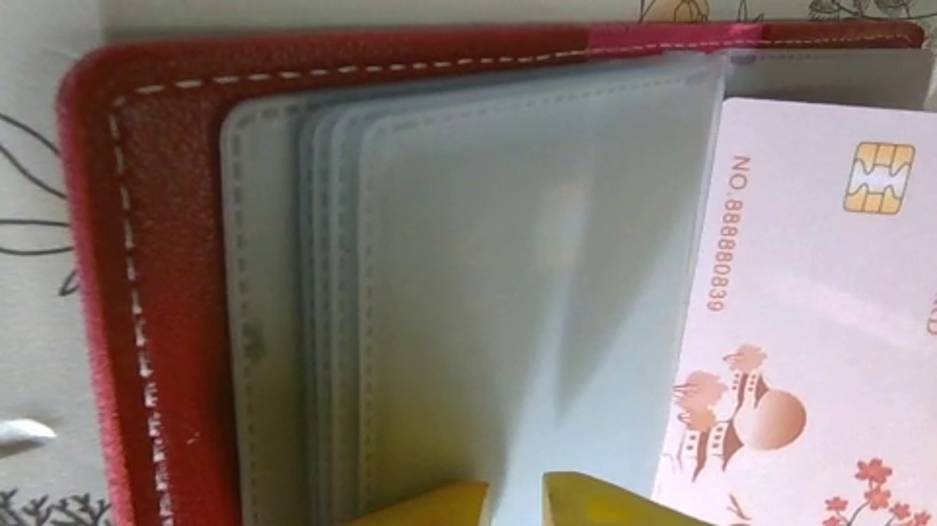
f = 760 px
Q1. Going by the picture, should the card holder at (125, 351) be shifted left or right to make it more off-centre?
A1. left

Q2. Should a person facing the camera turn right to look at the pink-white credit card at (856, 302)?
A2. no

Q3. Relative to the pink-white credit card at (856, 302), is a leftward gripper move in the camera view a move toward or away from it?
A3. away from

